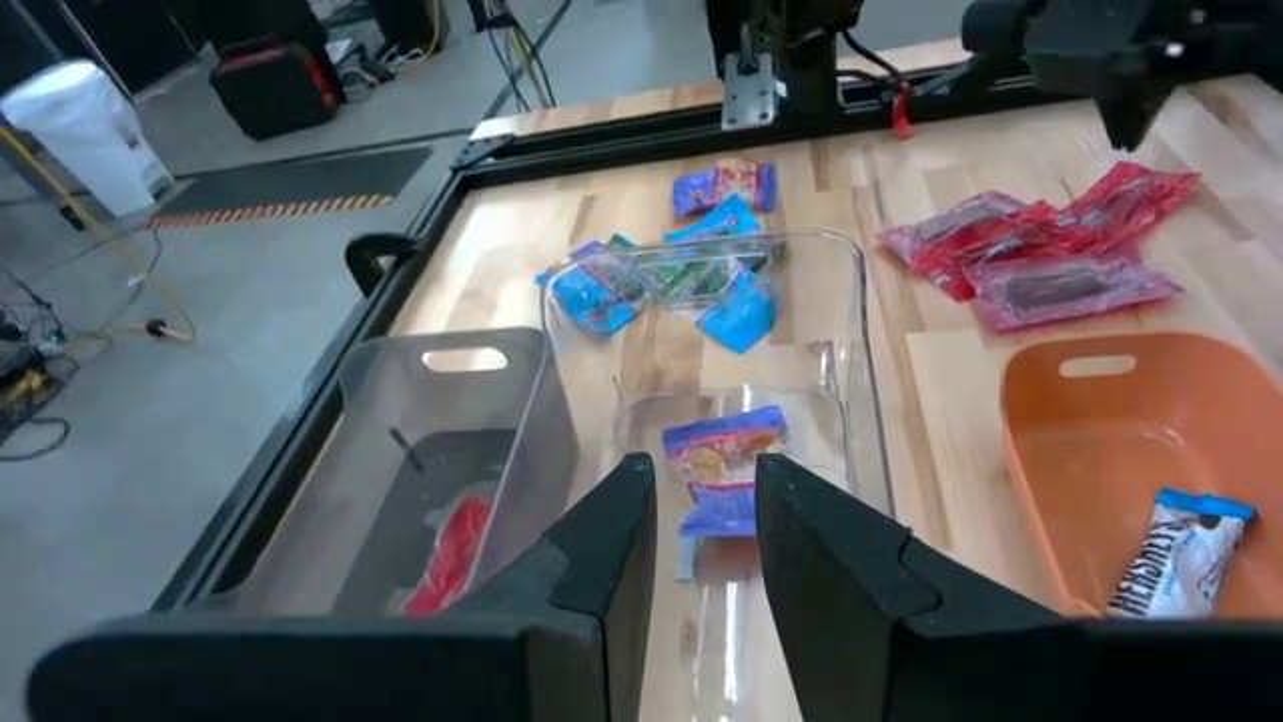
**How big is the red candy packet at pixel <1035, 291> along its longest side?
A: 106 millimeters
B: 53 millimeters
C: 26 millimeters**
A

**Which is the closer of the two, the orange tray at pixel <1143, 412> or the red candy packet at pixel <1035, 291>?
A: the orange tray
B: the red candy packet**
A

